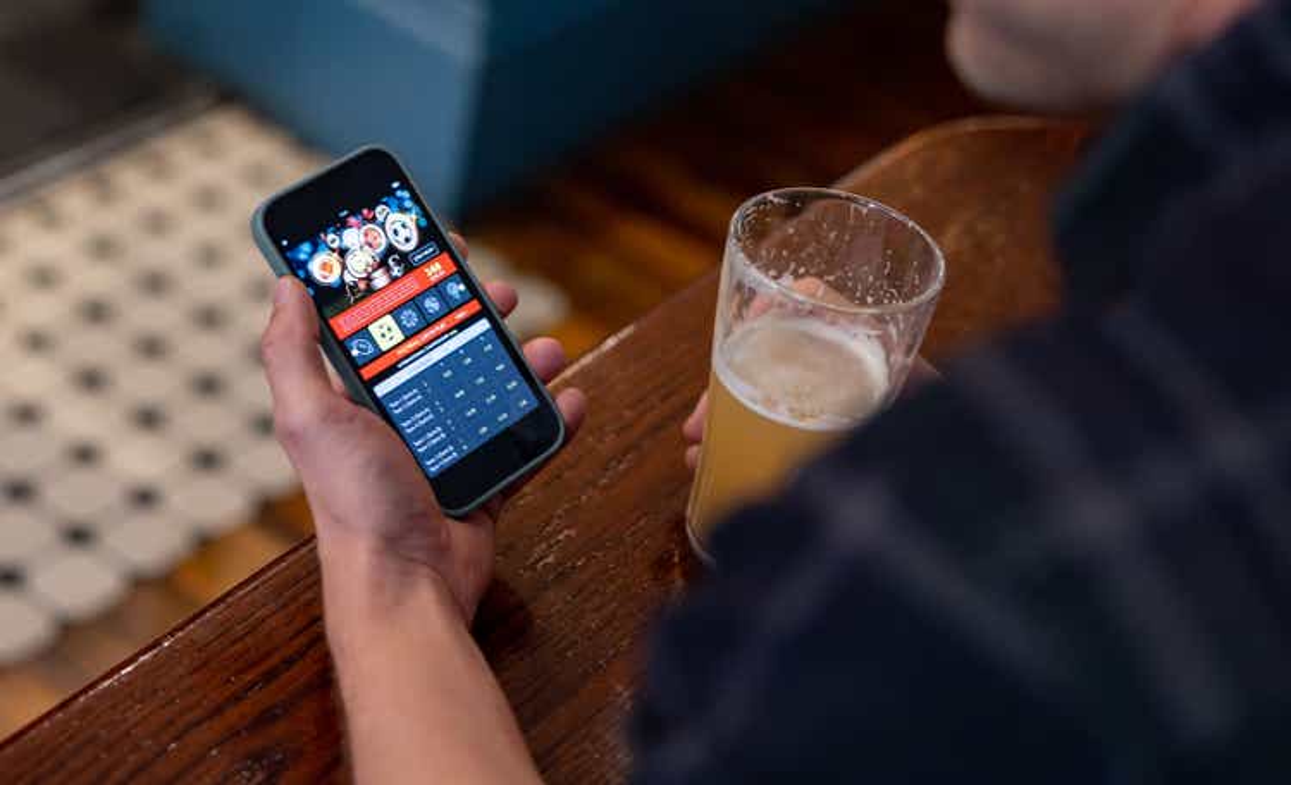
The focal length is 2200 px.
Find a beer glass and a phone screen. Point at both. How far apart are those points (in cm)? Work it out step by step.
Beer glass: at (804, 336), depth ≈ 76.4 cm
Phone screen: at (413, 324), depth ≈ 80.1 cm
Offset across the image ≈ 14.0 cm
Depth offset = 80.1 − 76.4 = 3.7 cm
Total distance = √(offset across the image² + depth offset²) = √(14.0² + 3.7²) = 14.5 cm
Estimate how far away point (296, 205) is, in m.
0.78
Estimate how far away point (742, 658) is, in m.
0.52
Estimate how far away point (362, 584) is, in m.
0.72
